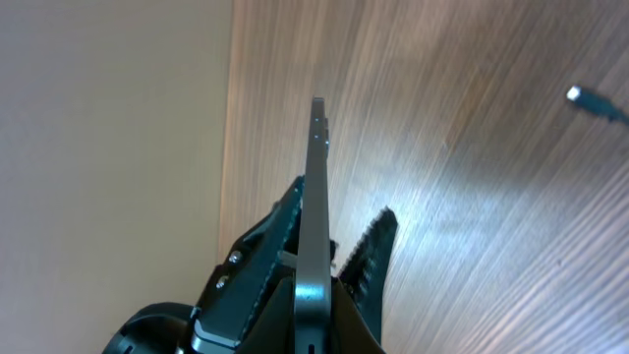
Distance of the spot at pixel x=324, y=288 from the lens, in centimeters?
About 7.7 cm from the camera.
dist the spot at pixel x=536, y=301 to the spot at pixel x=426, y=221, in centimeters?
My estimate is 13.6 cm.
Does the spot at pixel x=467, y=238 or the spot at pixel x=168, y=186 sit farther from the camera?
The more distant is the spot at pixel x=168, y=186.
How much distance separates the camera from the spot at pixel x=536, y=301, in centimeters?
The camera is 33.3 cm from the spot at pixel x=536, y=301.
